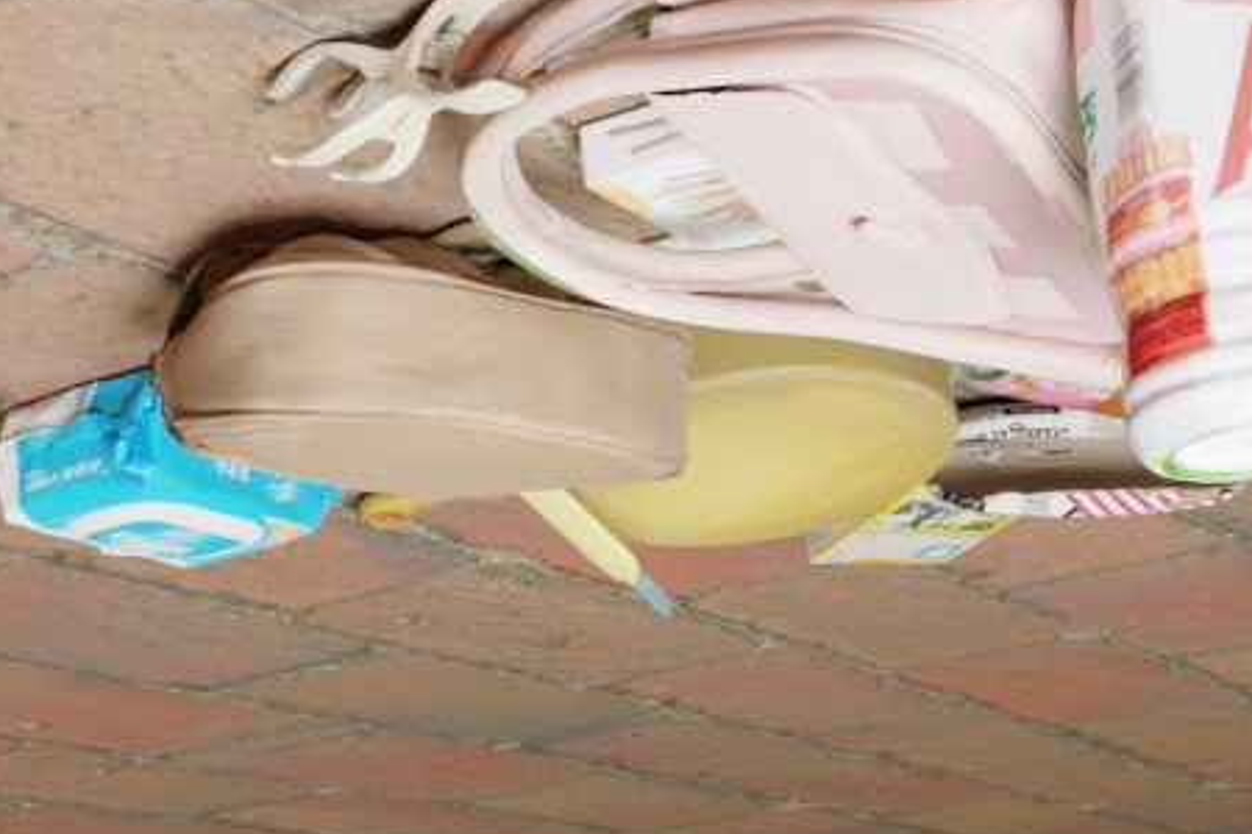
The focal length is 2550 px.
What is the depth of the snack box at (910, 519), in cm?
138.6
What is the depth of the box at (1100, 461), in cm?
126.9
